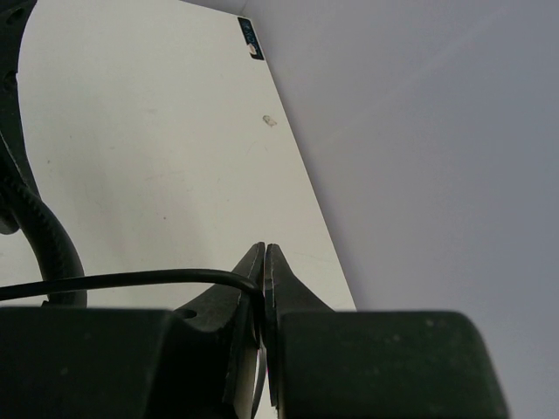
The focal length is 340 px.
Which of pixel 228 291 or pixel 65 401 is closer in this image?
pixel 65 401

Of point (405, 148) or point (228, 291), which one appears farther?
point (405, 148)

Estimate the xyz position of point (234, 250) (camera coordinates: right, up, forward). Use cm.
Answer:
(-7.1, -5.5, 53.6)

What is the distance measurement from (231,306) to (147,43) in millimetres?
630

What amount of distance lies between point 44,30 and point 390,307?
2.260ft

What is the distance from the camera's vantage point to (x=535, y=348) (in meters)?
0.43

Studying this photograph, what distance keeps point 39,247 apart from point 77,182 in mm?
338

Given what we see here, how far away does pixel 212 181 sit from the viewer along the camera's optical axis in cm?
55.8

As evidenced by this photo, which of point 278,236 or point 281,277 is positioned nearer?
point 281,277

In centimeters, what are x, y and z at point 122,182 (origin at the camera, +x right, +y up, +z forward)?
(-21.9, 4.4, 47.4)

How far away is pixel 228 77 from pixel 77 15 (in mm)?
258

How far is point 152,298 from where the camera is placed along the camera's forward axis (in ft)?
1.45

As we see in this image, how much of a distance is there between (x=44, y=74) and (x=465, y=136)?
0.58 m

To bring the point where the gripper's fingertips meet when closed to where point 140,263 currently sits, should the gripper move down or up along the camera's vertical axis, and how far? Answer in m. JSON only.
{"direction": "down", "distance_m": 0.048}

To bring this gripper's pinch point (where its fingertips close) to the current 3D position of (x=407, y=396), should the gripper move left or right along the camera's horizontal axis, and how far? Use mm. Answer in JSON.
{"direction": "right", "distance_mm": 18}

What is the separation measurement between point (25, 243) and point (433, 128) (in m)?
0.55

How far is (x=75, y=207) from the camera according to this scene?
42.9 cm

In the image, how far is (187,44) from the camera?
63.2 cm

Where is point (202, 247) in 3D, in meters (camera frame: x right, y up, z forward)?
(-0.115, -0.049, 0.507)

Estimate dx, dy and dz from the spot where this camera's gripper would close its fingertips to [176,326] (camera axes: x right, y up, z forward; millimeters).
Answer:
(-5, 4, -112)

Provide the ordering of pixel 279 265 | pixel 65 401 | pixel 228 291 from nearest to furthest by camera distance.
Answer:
pixel 65 401, pixel 228 291, pixel 279 265

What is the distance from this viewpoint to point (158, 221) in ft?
1.59

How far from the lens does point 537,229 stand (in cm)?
41.4

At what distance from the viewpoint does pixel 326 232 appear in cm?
66.0

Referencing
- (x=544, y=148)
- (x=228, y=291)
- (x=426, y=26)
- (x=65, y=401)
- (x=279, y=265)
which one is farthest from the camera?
(x=426, y=26)

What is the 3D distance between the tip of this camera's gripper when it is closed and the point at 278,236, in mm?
443

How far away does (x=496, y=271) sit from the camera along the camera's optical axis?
45.5 cm
